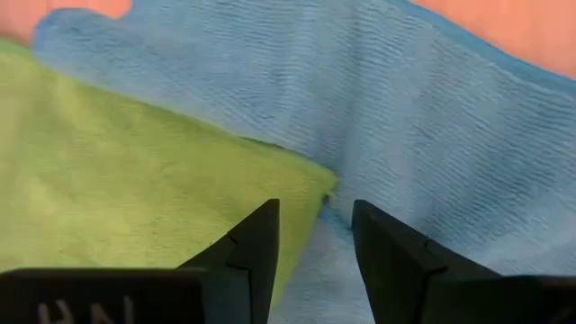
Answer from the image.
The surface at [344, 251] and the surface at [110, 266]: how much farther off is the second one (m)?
0.028
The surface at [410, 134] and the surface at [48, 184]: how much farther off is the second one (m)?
0.033
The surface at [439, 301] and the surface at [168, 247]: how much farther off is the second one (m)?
0.077
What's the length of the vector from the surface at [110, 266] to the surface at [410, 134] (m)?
0.149
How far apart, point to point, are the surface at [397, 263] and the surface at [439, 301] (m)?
0.016
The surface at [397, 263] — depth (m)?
0.070
